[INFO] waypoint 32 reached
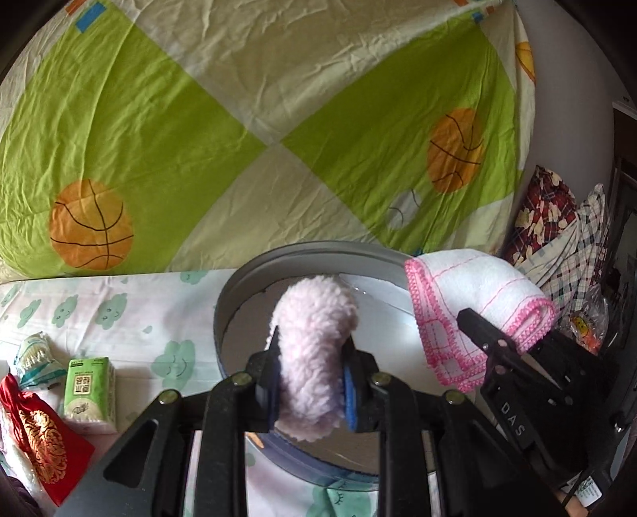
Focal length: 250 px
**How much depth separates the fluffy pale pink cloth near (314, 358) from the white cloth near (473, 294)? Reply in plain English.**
Taking the fluffy pale pink cloth near (314, 358) as the reference, the white cloth near (473, 294) is farther away by 6.1 cm.

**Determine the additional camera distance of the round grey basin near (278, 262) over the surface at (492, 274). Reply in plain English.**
From the camera, the round grey basin near (278, 262) is more distant than the surface at (492, 274) by 13.5 cm.

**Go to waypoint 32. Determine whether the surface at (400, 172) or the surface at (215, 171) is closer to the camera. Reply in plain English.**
Comparing the surface at (400, 172) with the surface at (215, 171), the nearer to the camera is the surface at (215, 171).

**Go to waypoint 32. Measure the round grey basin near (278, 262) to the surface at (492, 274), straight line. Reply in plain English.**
Going straight from the round grey basin near (278, 262) to the surface at (492, 274) covers 21.8 cm.

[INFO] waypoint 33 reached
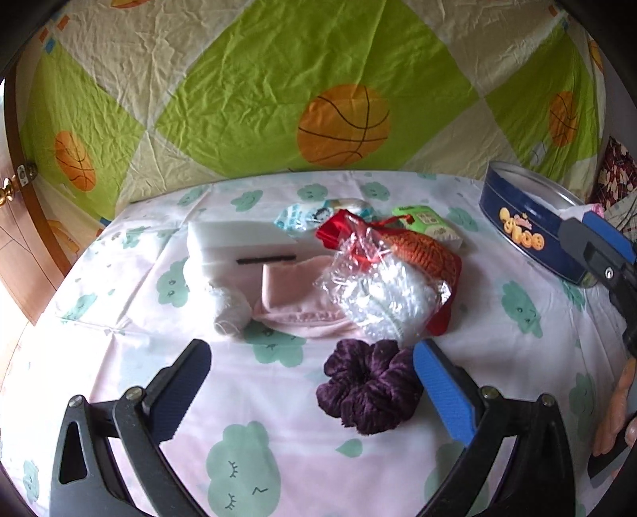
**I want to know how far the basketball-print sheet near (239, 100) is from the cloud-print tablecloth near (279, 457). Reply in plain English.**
In the real scene, the basketball-print sheet near (239, 100) and the cloud-print tablecloth near (279, 457) are separated by 40.2 cm, point to point.

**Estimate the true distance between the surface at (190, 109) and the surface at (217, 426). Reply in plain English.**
The surface at (190, 109) and the surface at (217, 426) sit about 39.7 cm from each other.

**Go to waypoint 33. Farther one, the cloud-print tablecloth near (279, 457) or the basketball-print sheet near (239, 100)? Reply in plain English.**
Of the two, the cloud-print tablecloth near (279, 457) and the basketball-print sheet near (239, 100), the farther is the basketball-print sheet.

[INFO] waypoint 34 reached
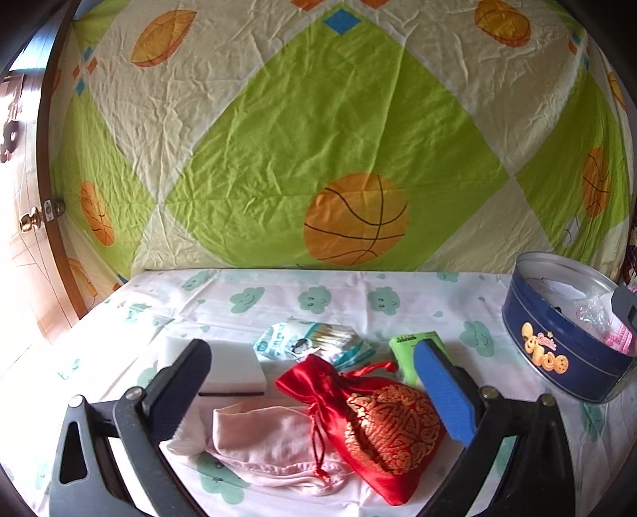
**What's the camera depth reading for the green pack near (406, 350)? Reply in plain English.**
Relative to the camera, the green pack near (406, 350) sits at a depth of 19.1 cm.

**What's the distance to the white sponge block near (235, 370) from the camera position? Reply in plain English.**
The white sponge block near (235, 370) has a depth from the camera of 17.4 cm.

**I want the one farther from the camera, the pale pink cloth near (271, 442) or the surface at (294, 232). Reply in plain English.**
Ranking the pale pink cloth near (271, 442) and the surface at (294, 232) by depth, the farther comes out as the surface at (294, 232).

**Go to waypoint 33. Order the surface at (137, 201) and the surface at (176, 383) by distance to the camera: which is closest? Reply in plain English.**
Depth-wise, of the surface at (137, 201) and the surface at (176, 383), the nearer is the surface at (176, 383).

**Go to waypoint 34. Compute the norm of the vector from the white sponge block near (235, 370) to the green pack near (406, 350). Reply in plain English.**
The white sponge block near (235, 370) and the green pack near (406, 350) sit about 14.4 cm from each other.

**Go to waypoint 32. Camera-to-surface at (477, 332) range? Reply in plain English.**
Measured from the camera, the surface at (477, 332) is 13.3 cm away.

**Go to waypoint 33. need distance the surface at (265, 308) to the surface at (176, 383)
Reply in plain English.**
Between the surface at (265, 308) and the surface at (176, 383), the distance is 9.5 cm.

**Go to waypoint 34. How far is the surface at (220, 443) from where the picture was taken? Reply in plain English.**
The distance from the camera to the surface at (220, 443) is 12.6 cm.

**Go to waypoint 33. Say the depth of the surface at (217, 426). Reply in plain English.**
Measured from the camera, the surface at (217, 426) is 11.6 cm away.

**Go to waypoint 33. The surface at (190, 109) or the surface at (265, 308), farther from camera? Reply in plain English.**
Between the surface at (190, 109) and the surface at (265, 308), the object deeper in the scene is the surface at (190, 109).

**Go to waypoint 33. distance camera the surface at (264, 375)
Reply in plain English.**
The surface at (264, 375) sits 14.4 cm from the camera.

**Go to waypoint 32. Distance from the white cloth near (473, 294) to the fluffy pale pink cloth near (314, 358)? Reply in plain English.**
The real-world distance between the fluffy pale pink cloth near (314, 358) and the white cloth near (473, 294) is approximately 13.3 cm.

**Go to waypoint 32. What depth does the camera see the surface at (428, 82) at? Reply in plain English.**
Looking through the camera, the surface at (428, 82) is about 24.4 cm away.

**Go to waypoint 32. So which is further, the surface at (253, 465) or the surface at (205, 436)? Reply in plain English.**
Ranking the surface at (253, 465) and the surface at (205, 436) by depth, the farther comes out as the surface at (253, 465).

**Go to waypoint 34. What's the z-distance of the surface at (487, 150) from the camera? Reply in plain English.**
The estimated depth of the surface at (487, 150) from the camera is 24.3 cm.

